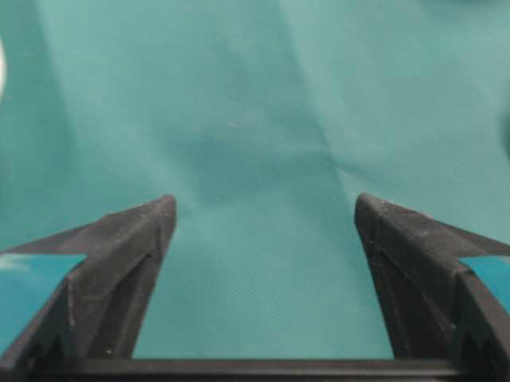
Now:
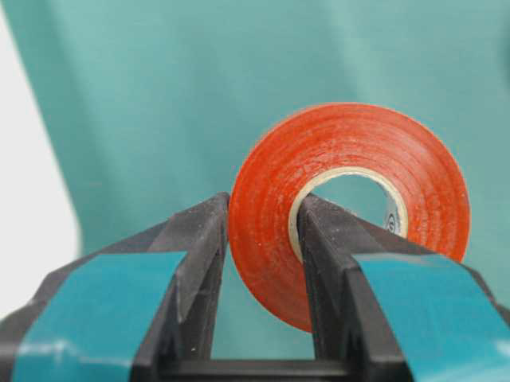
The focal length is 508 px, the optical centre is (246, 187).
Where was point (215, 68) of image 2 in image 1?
out of view
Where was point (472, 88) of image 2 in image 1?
out of view
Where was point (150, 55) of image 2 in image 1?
out of view
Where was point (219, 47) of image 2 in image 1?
out of view
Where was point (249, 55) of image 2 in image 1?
out of view
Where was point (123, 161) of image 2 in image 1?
[57, 32]
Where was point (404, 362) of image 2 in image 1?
on the gripper
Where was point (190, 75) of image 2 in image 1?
out of view
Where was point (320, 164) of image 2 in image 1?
out of view
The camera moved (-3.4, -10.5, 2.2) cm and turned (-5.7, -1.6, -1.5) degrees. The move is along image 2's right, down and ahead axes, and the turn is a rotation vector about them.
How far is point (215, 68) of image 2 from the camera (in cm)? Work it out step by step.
In image 1: out of view, so can't triangulate
Estimated depth ≈ 24.9 cm
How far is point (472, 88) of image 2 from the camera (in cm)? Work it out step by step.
In image 1: out of view, so can't triangulate
Estimated depth ≈ 23.5 cm
